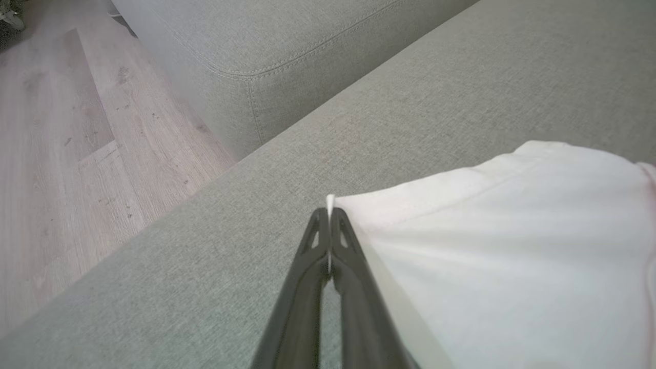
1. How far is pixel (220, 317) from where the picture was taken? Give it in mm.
126 millimeters.
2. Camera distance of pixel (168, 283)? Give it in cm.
14.3 centimeters.
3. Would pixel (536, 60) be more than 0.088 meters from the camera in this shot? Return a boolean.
True
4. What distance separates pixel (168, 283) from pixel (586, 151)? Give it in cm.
25.1 centimeters.
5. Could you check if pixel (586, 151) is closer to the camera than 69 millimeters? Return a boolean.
False
